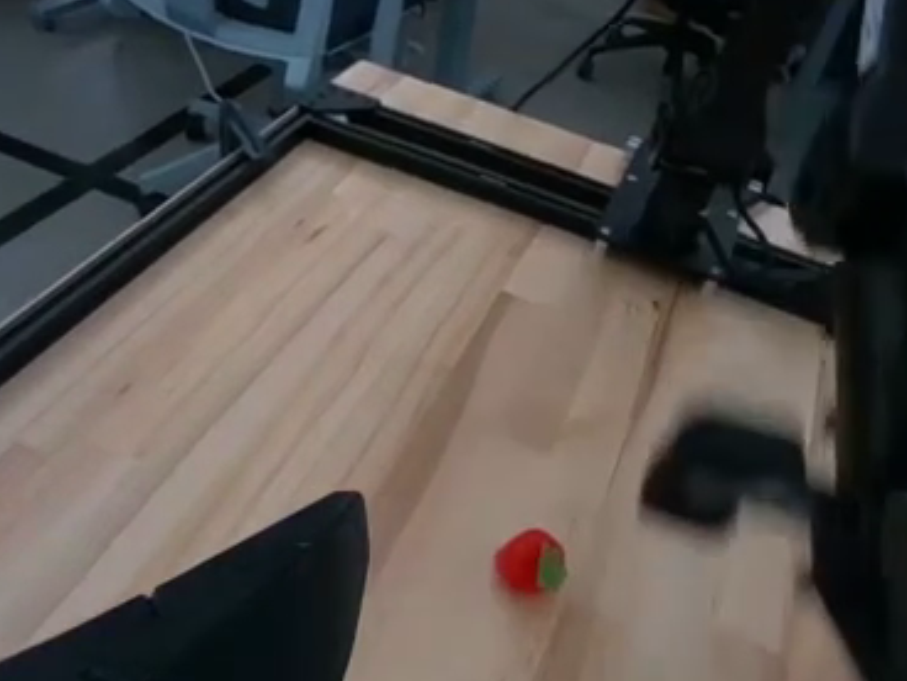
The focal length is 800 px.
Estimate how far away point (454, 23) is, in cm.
250.4
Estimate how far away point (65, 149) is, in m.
2.112
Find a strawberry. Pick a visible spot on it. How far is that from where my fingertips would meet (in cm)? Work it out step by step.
Where the fingertips would meet: at (629, 536), depth: about 11.0 cm
Strawberry: at (531, 558), depth: about 47.3 cm
Forward = object depth - fingertip depth = 47.3 - 11.0 = 36.3 cm
Right of the fingertips: about -2.4 cm
Down from the fingertips: about 7.7 cm
Total distance = sqrt(forward^2 + right^2 + down^2) = sqrt(36.3^2 + (-2.4)^2 + 7.7^2) = 37.2 cm
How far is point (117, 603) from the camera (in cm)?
42.6
